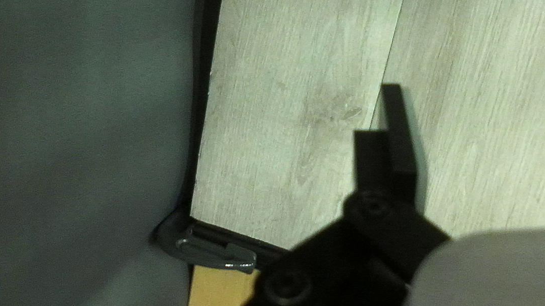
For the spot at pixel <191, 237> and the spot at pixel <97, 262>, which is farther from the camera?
My answer is the spot at pixel <191, 237>.

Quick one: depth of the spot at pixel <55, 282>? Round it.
That's 44 cm.

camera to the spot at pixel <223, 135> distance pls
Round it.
I'd estimate 53 cm.

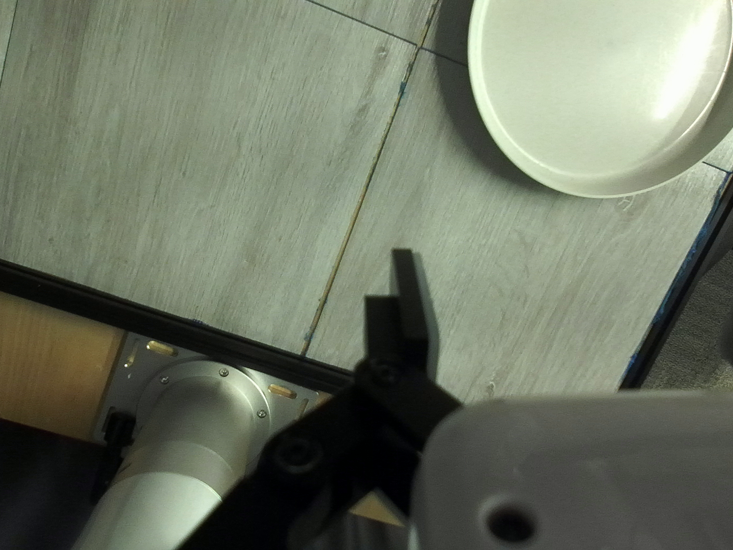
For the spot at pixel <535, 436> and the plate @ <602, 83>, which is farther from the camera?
My answer is the plate @ <602, 83>.

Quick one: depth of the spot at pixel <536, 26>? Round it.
That's 45 cm.

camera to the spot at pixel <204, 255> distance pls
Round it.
I'd estimate 49 cm.

